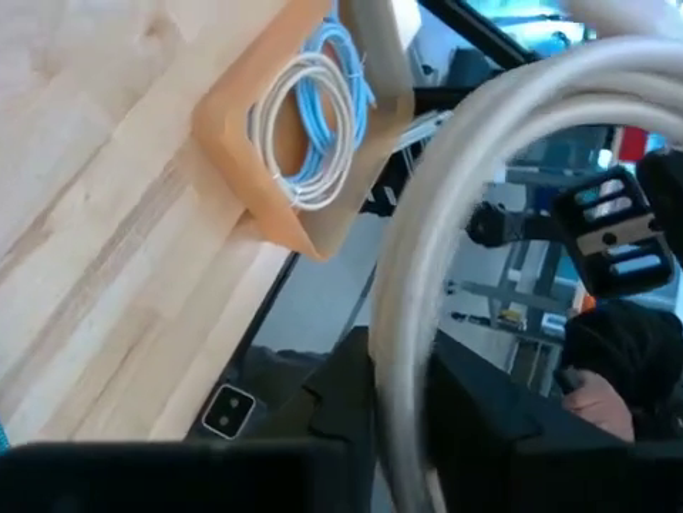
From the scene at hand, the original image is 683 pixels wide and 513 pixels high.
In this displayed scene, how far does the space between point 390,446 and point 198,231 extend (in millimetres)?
357

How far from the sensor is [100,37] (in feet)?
1.000

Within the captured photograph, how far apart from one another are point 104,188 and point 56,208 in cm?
3.6

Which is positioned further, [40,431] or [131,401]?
[131,401]

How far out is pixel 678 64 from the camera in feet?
0.302

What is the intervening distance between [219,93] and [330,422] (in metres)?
0.362

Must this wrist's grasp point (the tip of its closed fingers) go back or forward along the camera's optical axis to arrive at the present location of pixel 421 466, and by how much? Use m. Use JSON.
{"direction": "back", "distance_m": 0.027}

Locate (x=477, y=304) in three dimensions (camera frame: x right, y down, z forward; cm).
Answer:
(95.4, 33.4, 321.0)

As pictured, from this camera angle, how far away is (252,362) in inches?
19.94

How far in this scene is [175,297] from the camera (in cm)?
39.9

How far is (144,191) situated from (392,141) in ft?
1.037

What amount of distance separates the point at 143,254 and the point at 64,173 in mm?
85

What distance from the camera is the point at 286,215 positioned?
41.6 centimetres

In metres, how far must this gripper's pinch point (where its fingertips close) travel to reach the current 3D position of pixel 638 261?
0.153

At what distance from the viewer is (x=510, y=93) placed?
8.6cm

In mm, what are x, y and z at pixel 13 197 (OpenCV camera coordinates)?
(-198, -36, 279)

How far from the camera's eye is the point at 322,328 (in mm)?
2306

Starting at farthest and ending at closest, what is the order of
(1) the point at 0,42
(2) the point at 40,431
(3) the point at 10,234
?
(2) the point at 40,431 → (3) the point at 10,234 → (1) the point at 0,42

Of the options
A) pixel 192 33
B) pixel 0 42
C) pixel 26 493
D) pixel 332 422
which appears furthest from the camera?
pixel 192 33

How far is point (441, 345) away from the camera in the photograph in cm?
9.1

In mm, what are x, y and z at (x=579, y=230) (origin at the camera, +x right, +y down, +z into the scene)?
(114, -13, 217)

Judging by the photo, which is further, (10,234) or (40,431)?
(40,431)

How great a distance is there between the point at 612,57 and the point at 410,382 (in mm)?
75

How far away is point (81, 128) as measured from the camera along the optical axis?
12.04 inches

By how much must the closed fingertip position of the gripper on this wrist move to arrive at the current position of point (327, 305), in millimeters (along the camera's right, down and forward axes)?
(-79, 225, 2200)

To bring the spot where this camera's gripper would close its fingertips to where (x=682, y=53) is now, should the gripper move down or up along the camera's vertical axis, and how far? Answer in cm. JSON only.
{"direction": "up", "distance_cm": 6.1}

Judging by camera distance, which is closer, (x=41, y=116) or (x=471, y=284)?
(x=41, y=116)
